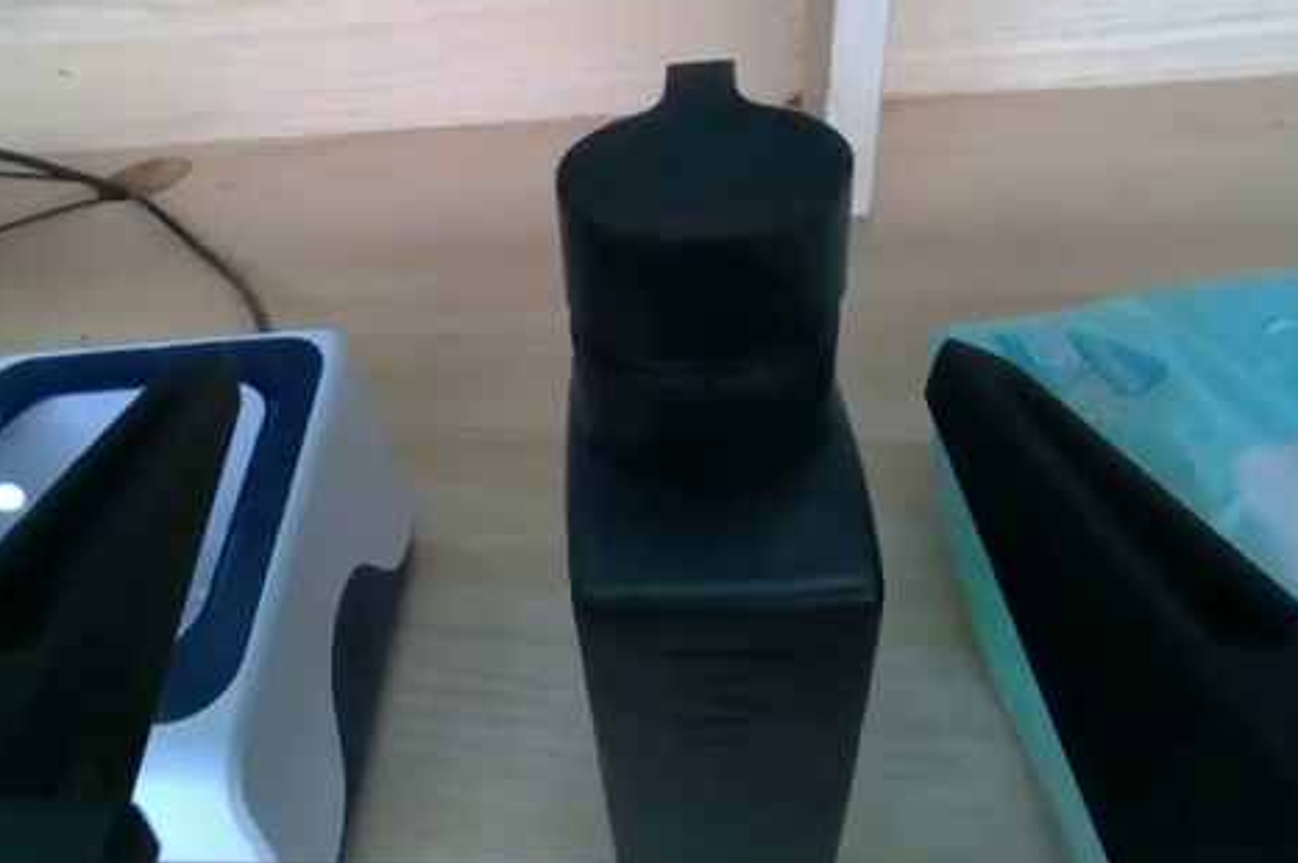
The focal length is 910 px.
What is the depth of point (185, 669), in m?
0.152
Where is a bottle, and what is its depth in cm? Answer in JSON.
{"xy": [717, 469], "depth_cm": 10.3}
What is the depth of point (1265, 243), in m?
0.288
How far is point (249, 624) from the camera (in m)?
0.156
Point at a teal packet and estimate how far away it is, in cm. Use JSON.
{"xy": [1235, 469], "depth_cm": 14.3}
